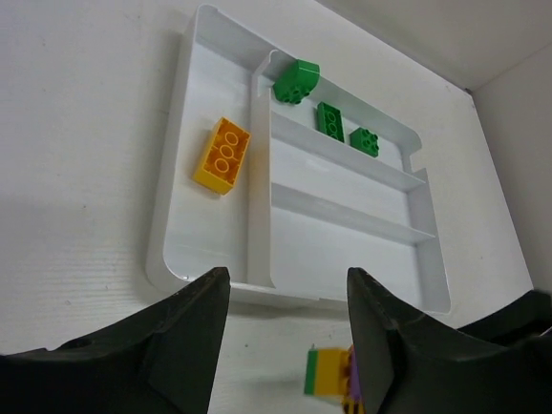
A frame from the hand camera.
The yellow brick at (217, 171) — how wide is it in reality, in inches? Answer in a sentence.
A gripper closing on the yellow brick at (217, 171) needs an opening of about 1.4 inches.
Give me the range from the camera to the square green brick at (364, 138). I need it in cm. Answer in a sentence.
In camera coordinates, the square green brick at (364, 138) has a depth of 47.5 centimeters.
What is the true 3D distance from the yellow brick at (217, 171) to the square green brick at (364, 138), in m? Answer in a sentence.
The yellow brick at (217, 171) and the square green brick at (364, 138) sit about 0.227 meters from each other.
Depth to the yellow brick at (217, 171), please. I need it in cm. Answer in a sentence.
The yellow brick at (217, 171) lies at roughly 31.8 centimeters from the camera.
